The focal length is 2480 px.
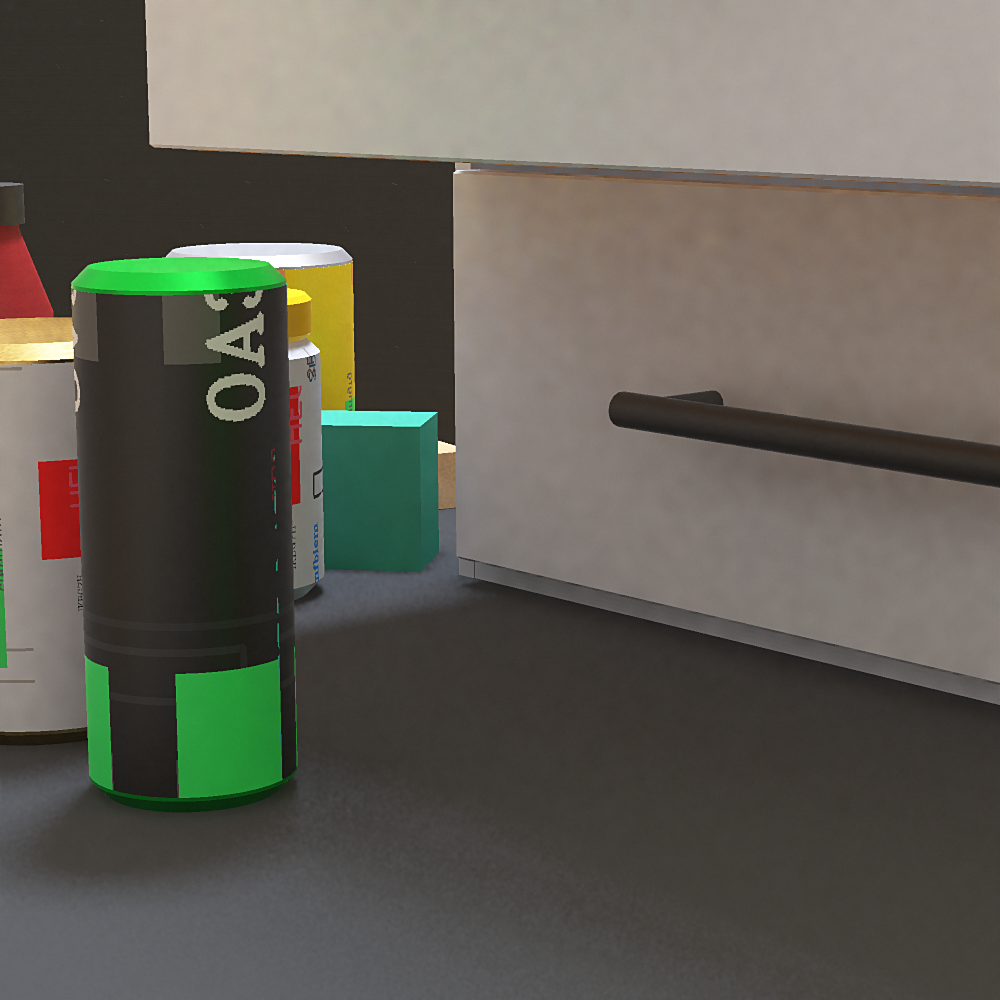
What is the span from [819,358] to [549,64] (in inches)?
5.92

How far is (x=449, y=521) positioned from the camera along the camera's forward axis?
0.992m

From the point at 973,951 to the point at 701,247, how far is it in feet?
0.990

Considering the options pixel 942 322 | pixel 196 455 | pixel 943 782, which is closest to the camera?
pixel 196 455

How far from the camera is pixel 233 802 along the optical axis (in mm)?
616

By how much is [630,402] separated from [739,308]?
4.5 cm

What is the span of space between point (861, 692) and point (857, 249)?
0.424 ft

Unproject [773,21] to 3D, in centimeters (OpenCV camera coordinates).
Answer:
(6.2, -10.9, 56.6)

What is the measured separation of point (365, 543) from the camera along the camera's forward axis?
0.898 metres

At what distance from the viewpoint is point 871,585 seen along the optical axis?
726mm

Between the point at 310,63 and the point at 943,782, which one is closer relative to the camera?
the point at 943,782

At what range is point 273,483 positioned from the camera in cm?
61.0

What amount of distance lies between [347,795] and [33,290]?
27.4 centimetres

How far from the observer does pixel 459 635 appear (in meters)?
0.799

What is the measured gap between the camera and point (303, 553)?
2.766ft

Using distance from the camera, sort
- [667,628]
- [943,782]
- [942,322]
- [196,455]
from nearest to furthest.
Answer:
[196,455] < [943,782] < [942,322] < [667,628]

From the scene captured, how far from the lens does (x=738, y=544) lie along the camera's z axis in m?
0.766

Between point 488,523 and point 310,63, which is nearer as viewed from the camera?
point 310,63

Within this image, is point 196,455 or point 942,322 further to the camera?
point 942,322

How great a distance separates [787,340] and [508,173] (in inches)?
5.35

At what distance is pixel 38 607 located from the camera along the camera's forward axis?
66.5cm

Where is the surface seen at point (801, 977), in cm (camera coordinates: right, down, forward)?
(6.1, 9.7, 50.3)

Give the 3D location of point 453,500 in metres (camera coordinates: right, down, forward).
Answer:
(-0.019, 0.000, 1.019)
